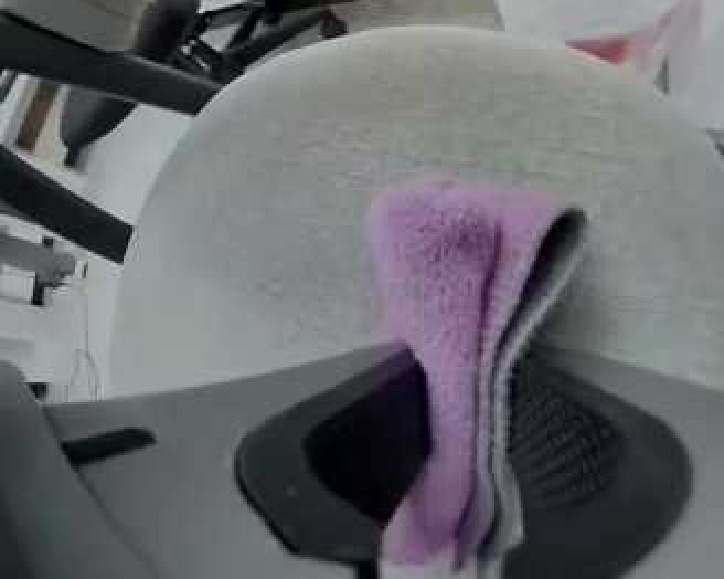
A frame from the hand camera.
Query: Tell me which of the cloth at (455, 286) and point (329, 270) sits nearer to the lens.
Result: The cloth at (455, 286).
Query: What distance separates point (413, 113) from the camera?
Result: 148 millimetres.
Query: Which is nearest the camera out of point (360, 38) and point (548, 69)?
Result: Point (548, 69).
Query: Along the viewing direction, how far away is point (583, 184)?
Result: 105 millimetres.
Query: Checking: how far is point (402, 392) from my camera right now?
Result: 100 millimetres.
